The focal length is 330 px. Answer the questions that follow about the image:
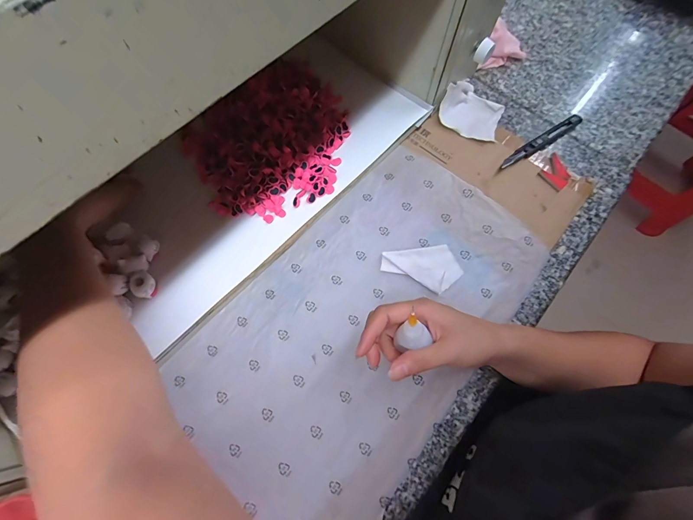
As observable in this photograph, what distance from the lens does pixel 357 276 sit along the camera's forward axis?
35.1cm

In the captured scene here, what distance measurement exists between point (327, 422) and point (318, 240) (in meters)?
0.182

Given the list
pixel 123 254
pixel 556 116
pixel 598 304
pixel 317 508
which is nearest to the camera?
pixel 317 508

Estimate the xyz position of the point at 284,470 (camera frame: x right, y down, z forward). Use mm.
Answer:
(-53, 181, 283)

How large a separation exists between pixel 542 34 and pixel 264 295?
0.595m

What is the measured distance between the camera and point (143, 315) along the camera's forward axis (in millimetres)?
320

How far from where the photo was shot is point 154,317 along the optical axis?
321 mm

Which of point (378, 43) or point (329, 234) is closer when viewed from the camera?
point (329, 234)

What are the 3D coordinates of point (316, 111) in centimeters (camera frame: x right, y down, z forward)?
(-3.7, -18.0, 40.0)

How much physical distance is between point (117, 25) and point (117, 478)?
0.205 m

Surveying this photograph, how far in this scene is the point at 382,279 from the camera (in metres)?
0.352

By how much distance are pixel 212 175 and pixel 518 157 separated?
0.374 meters

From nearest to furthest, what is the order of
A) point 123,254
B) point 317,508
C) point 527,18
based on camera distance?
1. point 317,508
2. point 123,254
3. point 527,18

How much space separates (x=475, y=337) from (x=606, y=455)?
0.334 ft

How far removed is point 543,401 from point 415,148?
308 mm

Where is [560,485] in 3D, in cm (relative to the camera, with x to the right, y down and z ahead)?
(12.6, 13.2, 19.4)

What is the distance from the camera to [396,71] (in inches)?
16.41

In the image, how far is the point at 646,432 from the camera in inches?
7.84

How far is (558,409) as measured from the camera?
0.259m

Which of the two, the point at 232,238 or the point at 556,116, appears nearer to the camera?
the point at 232,238

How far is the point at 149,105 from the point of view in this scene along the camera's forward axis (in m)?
0.142

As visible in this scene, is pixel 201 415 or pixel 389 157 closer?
pixel 201 415

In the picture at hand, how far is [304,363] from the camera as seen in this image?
317 millimetres
